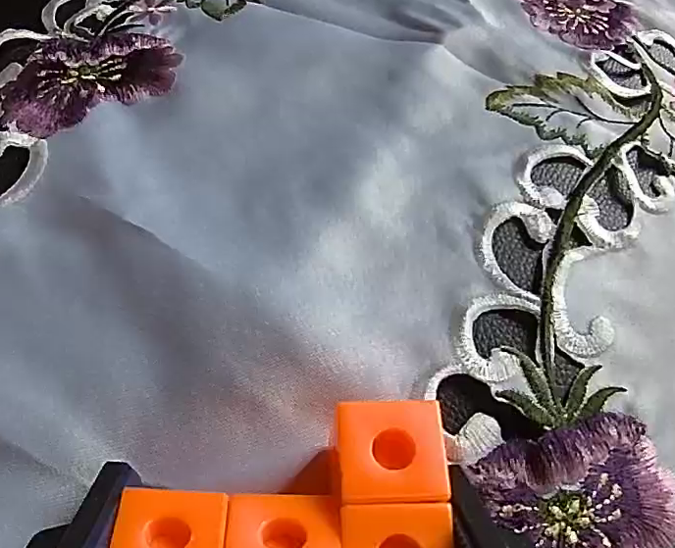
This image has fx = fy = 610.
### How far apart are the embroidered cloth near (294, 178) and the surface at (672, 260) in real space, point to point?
~11 cm

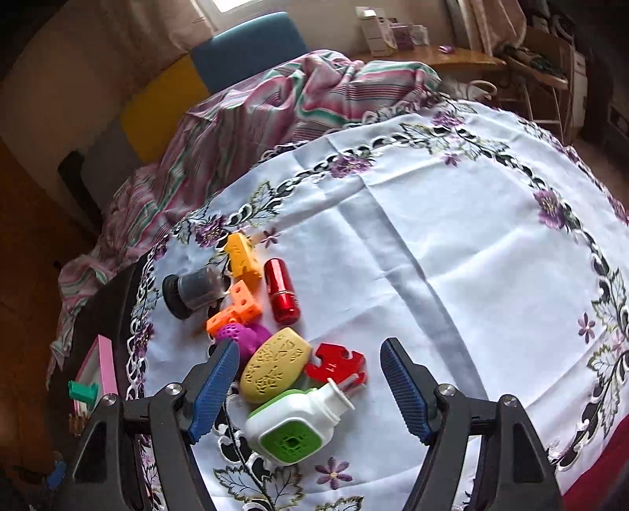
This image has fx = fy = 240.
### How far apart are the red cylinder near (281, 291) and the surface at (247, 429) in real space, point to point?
~13 cm

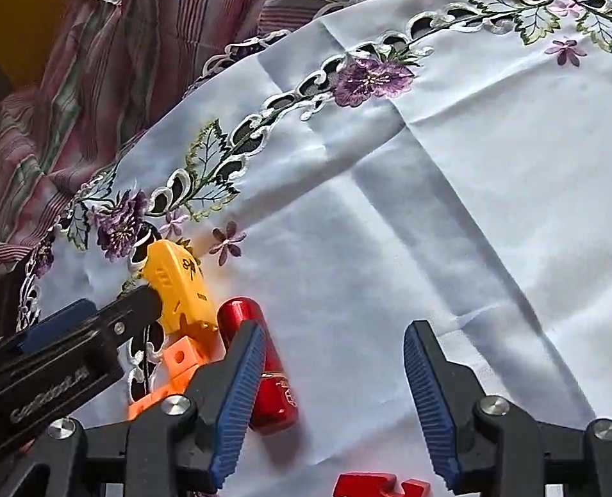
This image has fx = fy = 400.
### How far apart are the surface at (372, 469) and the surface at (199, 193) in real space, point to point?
~22 cm

